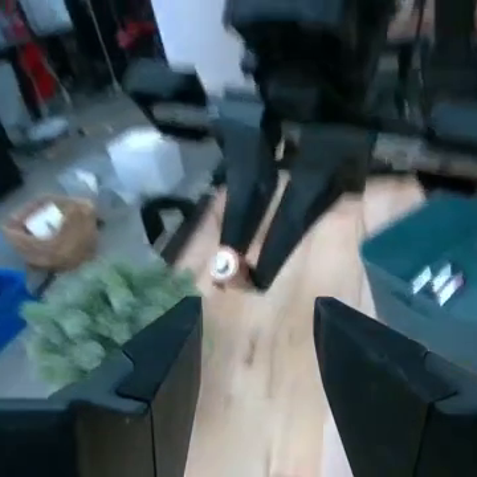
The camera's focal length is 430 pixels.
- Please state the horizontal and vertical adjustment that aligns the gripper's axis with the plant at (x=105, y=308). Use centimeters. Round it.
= left by 10 and down by 10
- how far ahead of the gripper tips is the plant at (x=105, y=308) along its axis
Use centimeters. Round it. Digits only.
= 20
